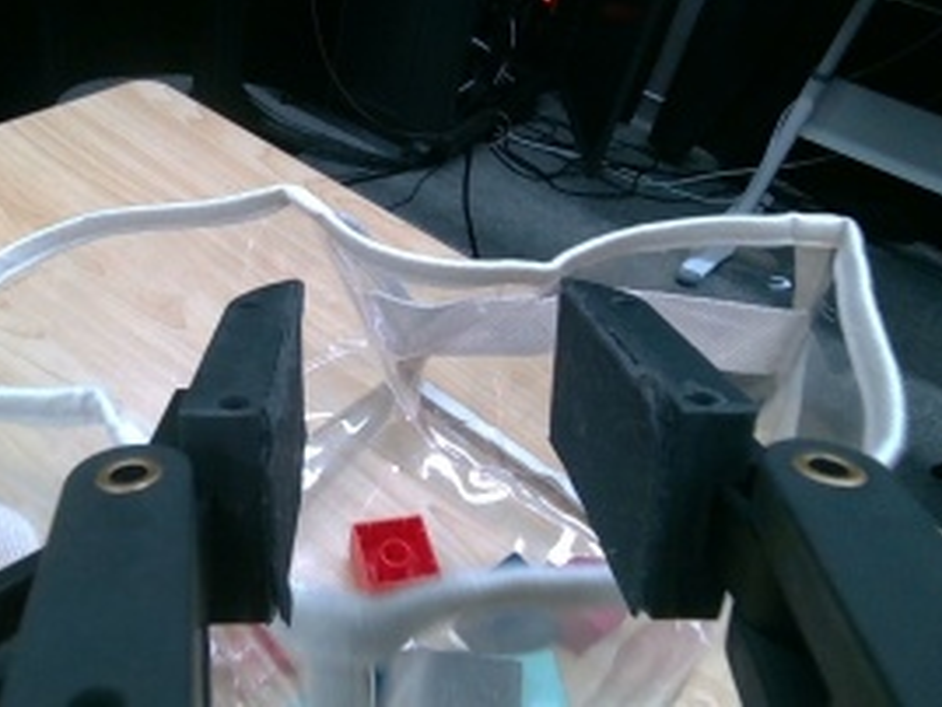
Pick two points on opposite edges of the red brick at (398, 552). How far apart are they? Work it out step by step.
Physical size ~ 3.6 cm
Edges: (350, 558), (433, 548)
Size in pixels = sqrt((433 - 350)**2 + (558 - 548)**2) = 84 px
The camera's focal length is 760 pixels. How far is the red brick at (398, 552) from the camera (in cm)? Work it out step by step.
Distance from the camera = focal length * physical size / size in pixels = 760 * 3.6 / 84 = 32.6 cm
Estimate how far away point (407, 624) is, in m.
0.109
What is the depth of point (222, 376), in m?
0.079
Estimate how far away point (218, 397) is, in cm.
7.5
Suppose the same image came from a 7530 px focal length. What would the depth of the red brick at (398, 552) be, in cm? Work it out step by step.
Distance from the camera = focal length * physical size / size in pixels = 7530 * 3.6 / 84 = 322.7 cm
